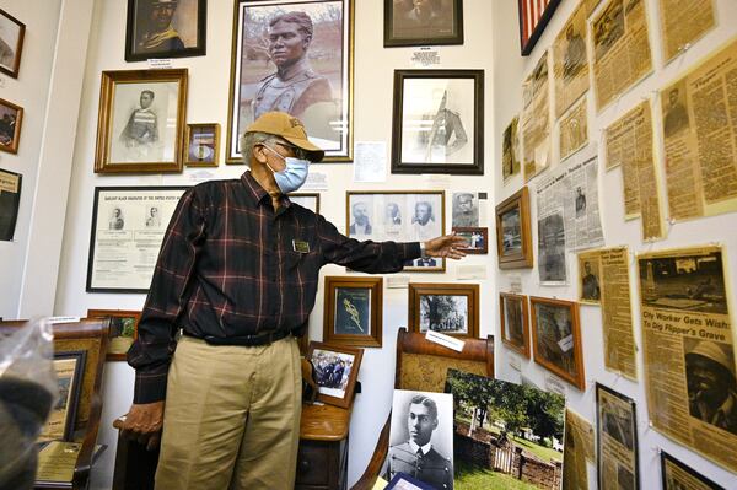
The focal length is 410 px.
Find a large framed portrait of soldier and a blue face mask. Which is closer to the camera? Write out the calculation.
Large framed portrait of soldier: at (141, 122), depth ≈ 175.1 cm
Blue face mask: at (290, 173), depth ≈ 121.9 cm
Comparison: 121.9 < 175.1
Answer: blue face mask
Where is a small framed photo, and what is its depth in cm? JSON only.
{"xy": [439, 122], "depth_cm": 164.6}
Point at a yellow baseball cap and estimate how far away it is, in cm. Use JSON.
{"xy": [286, 132], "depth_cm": 121.1}
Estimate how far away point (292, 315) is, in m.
1.182
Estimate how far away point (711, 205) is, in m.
0.654
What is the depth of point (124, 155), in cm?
174.8
